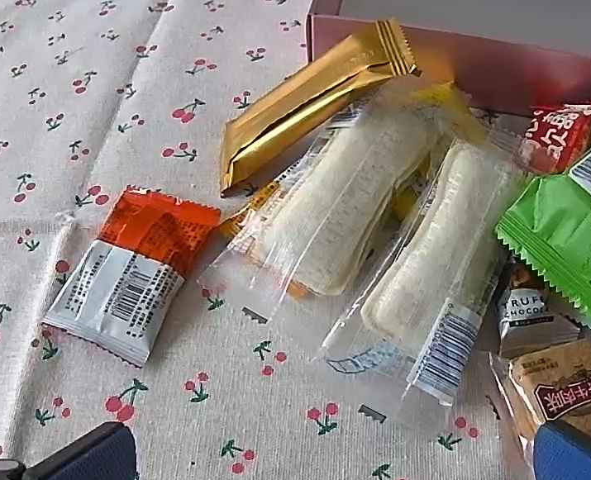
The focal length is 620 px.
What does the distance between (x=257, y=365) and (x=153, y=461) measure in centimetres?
5.3

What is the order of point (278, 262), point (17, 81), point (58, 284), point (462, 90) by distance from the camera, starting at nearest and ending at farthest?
point (278, 262), point (58, 284), point (462, 90), point (17, 81)

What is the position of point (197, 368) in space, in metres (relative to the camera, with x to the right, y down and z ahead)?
(-0.037, 0.048, 0.226)

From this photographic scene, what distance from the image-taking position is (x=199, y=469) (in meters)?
0.20

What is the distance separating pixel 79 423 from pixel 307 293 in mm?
102

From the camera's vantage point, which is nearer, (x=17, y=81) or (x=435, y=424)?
(x=435, y=424)

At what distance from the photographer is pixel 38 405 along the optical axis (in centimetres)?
21.9

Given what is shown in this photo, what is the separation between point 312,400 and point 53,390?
0.333 ft

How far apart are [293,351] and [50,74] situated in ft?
0.76

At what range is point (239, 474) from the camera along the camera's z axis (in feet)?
0.66

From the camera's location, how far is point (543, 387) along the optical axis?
7.54 inches

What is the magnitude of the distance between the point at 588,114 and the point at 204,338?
0.19m

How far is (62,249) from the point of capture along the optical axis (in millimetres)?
261

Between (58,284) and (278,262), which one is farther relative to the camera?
(58,284)

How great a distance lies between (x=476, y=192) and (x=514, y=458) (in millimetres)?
99

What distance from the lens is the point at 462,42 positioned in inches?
10.67

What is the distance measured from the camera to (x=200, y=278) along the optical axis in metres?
0.25

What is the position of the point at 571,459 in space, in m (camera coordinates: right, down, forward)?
(0.054, 0.043, 0.106)

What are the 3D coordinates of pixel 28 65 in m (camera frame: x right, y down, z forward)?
(-0.167, -0.110, 0.349)

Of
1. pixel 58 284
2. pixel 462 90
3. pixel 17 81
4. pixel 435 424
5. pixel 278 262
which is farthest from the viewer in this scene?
pixel 17 81

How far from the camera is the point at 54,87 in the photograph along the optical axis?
0.33 m

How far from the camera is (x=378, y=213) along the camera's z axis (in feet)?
0.75
